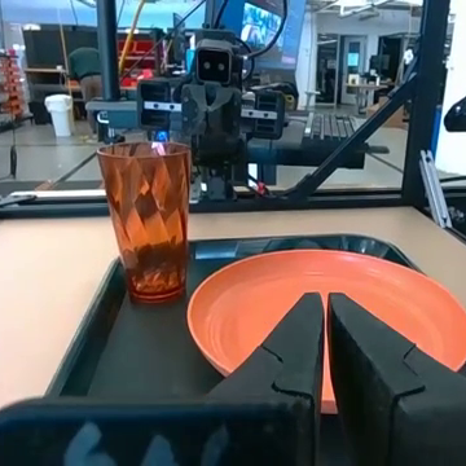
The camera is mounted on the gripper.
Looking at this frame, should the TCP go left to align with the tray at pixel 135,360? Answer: yes
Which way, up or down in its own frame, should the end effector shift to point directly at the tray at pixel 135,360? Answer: In the gripper frame, pointing straight at the tray at pixel 135,360 requires the gripper to move down.
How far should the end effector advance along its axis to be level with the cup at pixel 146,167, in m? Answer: 0.28 metres along the approach axis.
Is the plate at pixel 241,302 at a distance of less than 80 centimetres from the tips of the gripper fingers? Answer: yes
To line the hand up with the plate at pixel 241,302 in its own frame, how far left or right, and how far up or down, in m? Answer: Move 0.06 metres to the left and 0.15 metres down.
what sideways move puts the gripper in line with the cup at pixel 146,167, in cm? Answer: Should be 14 centimetres to the left.
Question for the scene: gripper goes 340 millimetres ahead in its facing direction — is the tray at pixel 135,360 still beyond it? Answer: no
